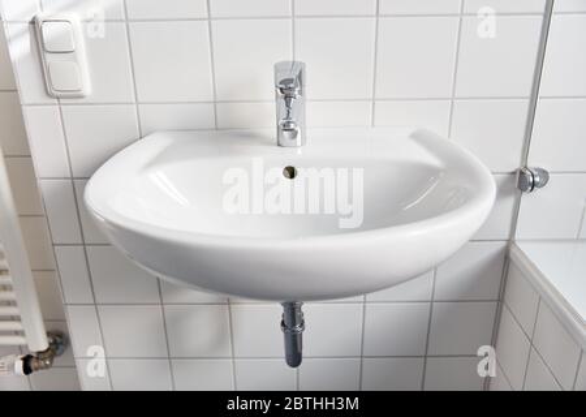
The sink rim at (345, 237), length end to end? My estimate is 1.9 ft.
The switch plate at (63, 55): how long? close to 0.5 ft
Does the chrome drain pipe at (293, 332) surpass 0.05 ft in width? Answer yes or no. yes
